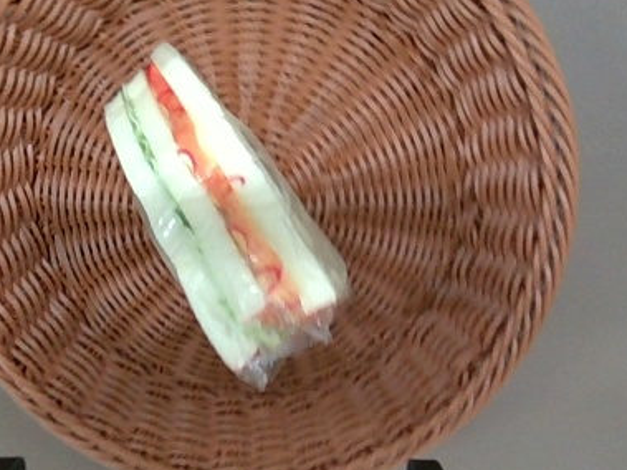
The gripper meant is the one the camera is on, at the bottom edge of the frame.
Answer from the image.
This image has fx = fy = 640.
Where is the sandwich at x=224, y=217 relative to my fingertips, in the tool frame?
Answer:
4 millimeters to the left, 56 millimeters up, 90 millimeters forward
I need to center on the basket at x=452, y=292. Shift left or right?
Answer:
right
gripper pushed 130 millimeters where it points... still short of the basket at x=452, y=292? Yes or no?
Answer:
yes
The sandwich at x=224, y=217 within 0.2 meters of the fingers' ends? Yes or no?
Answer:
yes
